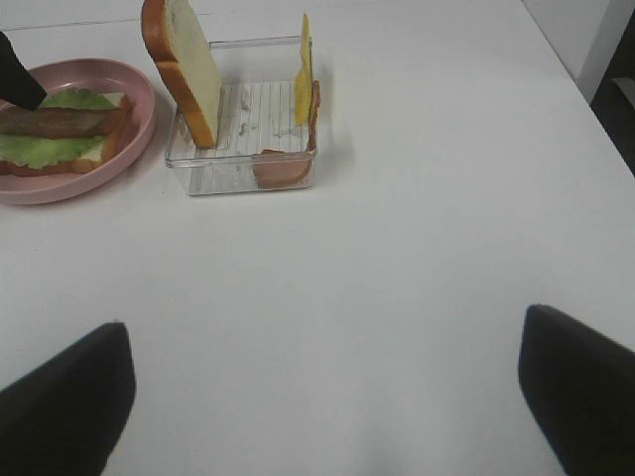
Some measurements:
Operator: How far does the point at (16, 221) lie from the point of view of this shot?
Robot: It's roughly 45.2 cm from the lens.
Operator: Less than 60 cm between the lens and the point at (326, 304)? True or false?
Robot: True.
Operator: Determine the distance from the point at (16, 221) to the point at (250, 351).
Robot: They're about 26.0 cm apart.
